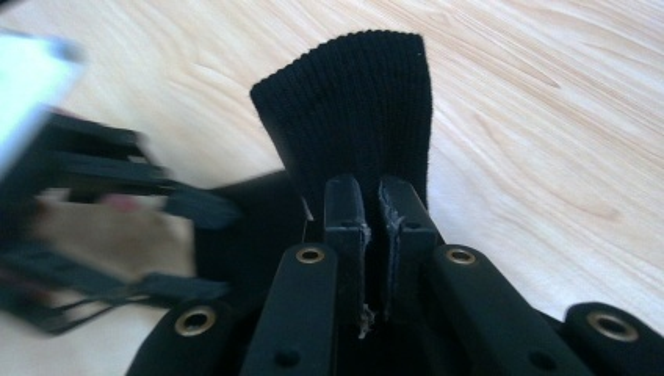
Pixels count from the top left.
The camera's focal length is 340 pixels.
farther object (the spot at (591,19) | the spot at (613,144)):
The spot at (591,19).
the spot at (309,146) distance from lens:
10.0 centimeters.
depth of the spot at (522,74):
23.9 centimeters.
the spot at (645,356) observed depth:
4.9 centimeters.
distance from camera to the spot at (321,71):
9.8 centimeters.
